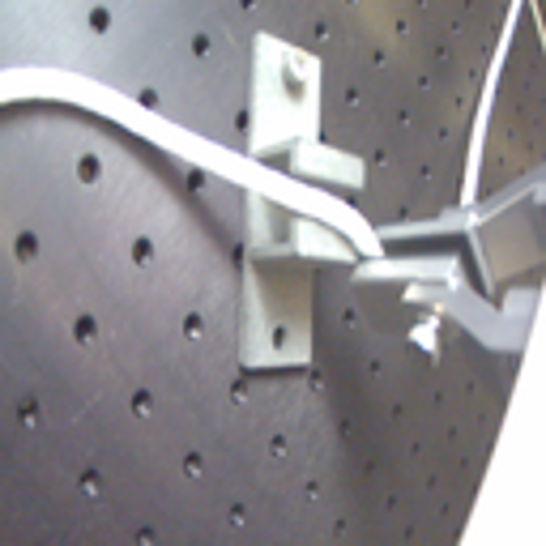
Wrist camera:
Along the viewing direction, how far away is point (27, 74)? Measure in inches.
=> 4.1
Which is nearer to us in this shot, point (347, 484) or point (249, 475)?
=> point (249, 475)
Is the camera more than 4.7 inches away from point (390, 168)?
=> Yes.
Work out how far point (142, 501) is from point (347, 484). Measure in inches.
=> 3.6
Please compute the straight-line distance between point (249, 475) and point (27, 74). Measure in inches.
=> 4.8
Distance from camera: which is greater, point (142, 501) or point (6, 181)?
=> point (142, 501)
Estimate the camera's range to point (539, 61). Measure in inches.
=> 12.5
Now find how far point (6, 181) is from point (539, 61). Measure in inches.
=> 14.9
